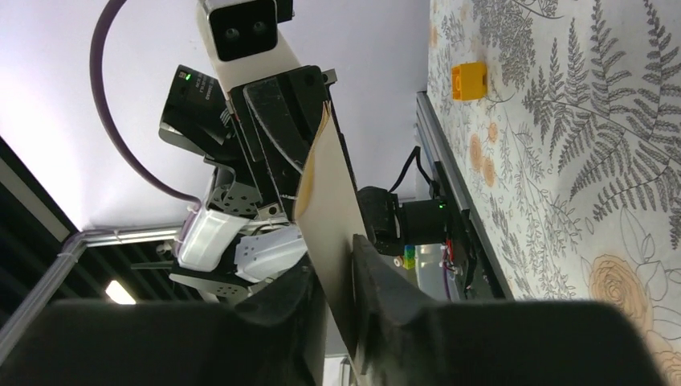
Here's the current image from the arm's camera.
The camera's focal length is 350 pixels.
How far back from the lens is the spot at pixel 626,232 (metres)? 0.154 m
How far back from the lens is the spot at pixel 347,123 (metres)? 0.731 m
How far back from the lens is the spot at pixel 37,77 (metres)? 0.658 m
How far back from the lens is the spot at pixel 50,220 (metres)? 1.951 m
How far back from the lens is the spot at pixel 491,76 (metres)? 0.295 m
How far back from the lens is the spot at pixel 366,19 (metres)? 0.599 m
